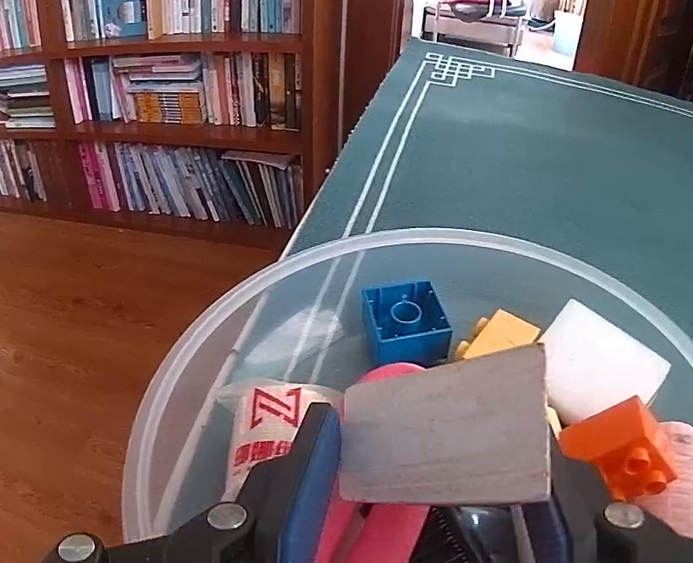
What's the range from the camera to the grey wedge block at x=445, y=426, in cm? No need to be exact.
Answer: 10 centimeters
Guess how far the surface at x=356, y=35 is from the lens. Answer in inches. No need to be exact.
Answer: 46 inches
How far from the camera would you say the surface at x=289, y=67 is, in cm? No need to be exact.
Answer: 110 centimeters
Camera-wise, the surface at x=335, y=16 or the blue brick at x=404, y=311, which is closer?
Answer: the blue brick at x=404, y=311
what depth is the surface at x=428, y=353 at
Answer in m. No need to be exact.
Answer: 0.21 meters
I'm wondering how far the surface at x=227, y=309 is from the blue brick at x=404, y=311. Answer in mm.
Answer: 72 millimeters
